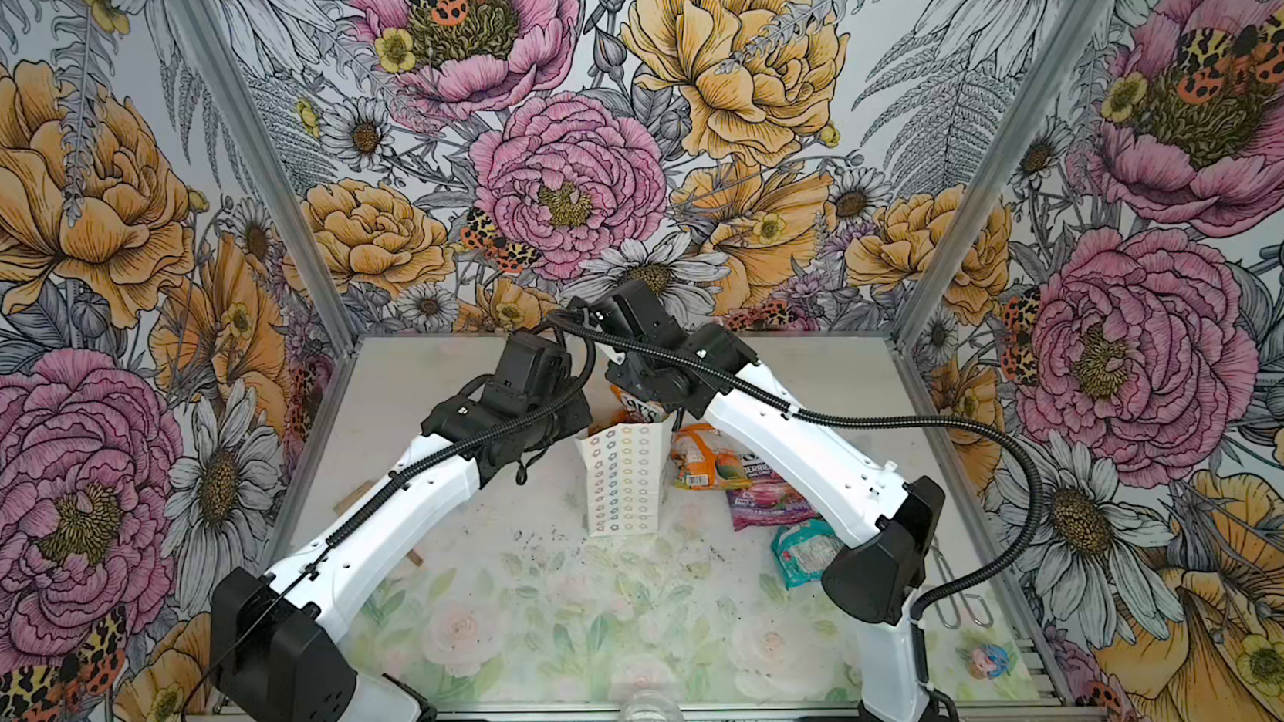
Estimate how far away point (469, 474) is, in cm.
52.8
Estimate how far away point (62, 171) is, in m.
0.61
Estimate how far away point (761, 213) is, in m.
1.06
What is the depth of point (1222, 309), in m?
0.64
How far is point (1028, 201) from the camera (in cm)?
92.4
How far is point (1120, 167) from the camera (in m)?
0.76
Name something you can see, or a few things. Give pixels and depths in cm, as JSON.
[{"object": "small colourful toy", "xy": [990, 662], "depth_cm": 77.4}]
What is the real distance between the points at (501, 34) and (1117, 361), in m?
0.95
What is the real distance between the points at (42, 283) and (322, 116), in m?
0.48
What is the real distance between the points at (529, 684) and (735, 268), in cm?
81.5
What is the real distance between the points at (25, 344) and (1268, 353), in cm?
124.3
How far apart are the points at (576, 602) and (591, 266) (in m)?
0.61
